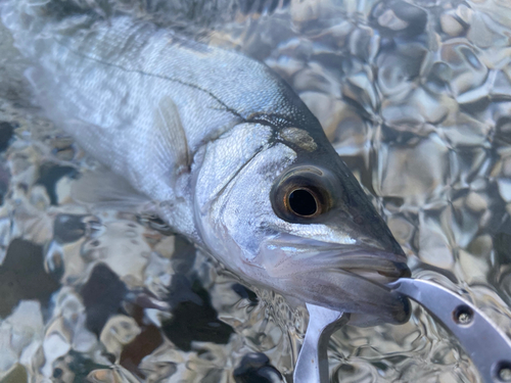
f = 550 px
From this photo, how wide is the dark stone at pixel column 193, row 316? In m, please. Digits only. 0.031
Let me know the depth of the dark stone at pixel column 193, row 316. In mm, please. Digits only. 321
